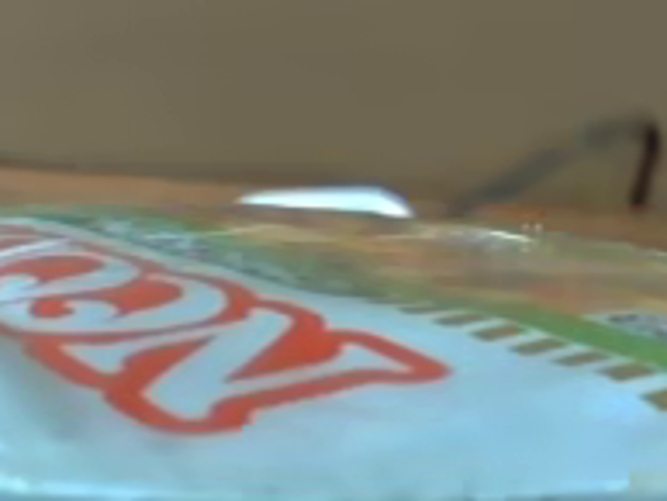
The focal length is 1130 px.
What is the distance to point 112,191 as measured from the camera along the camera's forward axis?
617mm

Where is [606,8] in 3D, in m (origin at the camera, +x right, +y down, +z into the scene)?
(0.100, -0.088, 0.440)

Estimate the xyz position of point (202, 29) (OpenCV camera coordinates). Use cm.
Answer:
(-6.0, -9.8, 51.4)

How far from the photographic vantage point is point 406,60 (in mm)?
492

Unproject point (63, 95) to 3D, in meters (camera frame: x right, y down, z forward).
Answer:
(-0.141, -0.080, 0.584)

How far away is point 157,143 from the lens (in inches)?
23.47

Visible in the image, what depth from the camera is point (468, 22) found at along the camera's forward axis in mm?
464

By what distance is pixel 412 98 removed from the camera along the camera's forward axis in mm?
508

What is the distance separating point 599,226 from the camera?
519 millimetres

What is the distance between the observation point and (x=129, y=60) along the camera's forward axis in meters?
0.548

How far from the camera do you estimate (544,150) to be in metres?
0.510

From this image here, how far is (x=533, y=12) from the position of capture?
45.1 centimetres
